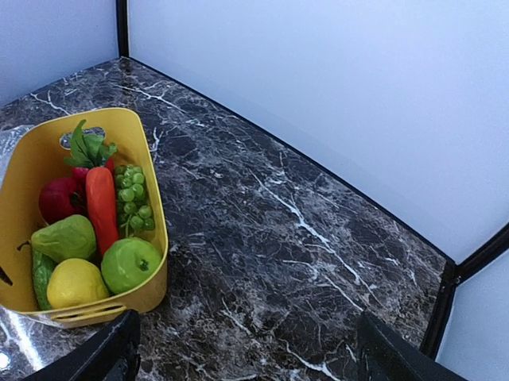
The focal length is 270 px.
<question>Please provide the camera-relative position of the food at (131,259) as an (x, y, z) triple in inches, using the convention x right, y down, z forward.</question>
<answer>(-5.0, 3.0, 10.8)</answer>
